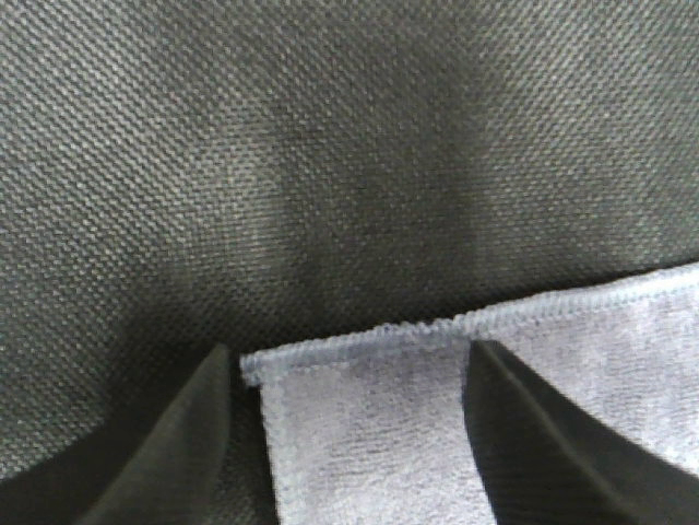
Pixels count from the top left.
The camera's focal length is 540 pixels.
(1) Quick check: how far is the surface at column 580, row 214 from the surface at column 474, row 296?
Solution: Roughly 0.031m in a straight line.
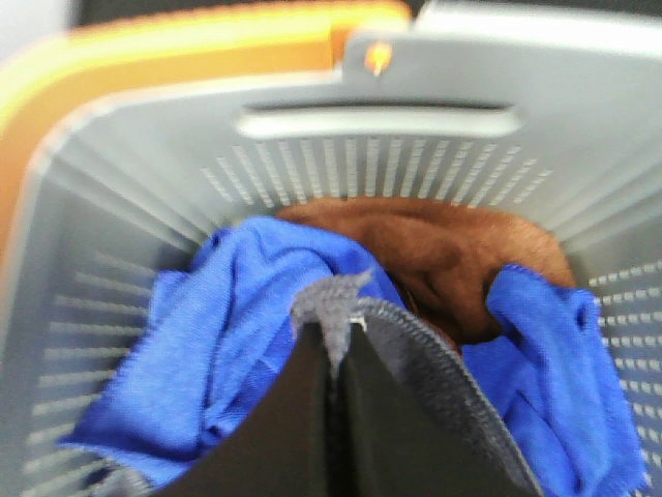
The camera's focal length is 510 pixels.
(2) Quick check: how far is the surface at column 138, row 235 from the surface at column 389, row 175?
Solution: Roughly 0.132m in a straight line.
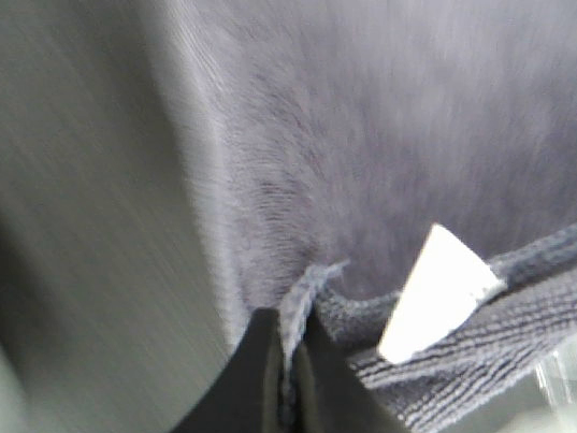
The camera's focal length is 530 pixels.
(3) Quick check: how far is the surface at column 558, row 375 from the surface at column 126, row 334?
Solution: Roughly 0.249m in a straight line.
